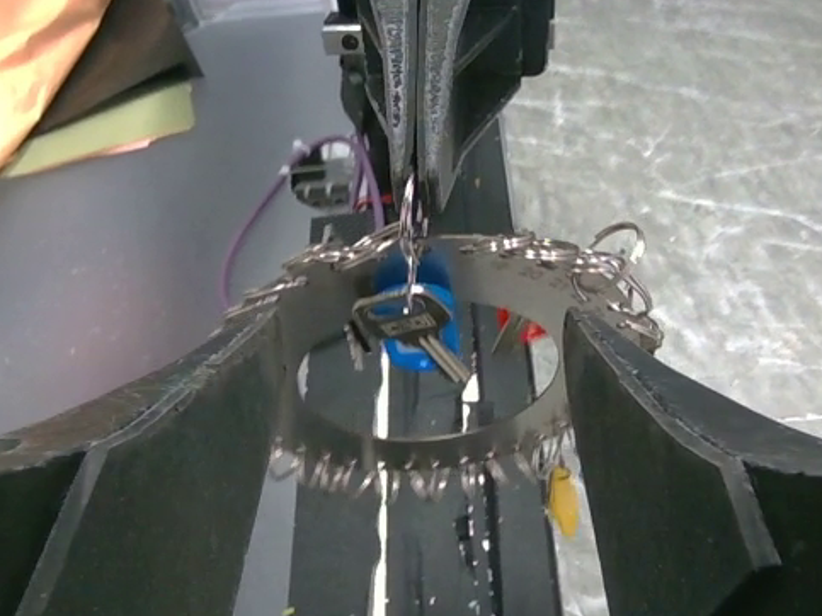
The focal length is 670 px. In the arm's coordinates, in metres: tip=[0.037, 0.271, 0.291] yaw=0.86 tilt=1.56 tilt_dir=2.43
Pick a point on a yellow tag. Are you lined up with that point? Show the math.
Yellow tag: at (562, 506)
Where the gripper would land if it went straight down: (488, 596)
Error right in the image ≈ 0.046 m
Error up in the image ≈ 0.048 m
Image right, in the arm's axes = (cos(yaw), sin(yaw)) = (cos(0.86), sin(0.86)) = (0.652, 0.758)
Image up, in the arm's axes = (-sin(yaw), cos(yaw)) = (-0.758, 0.652)
Move = error right × image right + error up × image up = 0.046 × (0.652, 0.758) + 0.048 × (-0.758, 0.652) = (-0.006, 0.066) m
Goal = tip + move = (0.037, 0.271) + (-0.006, 0.066) = (0.031, 0.337) m
Length of the move = √((-0.006)² + 0.066²) = 0.066 m
Lined up (within 0.02 m)? 0.066 ≥ 0.02, so no
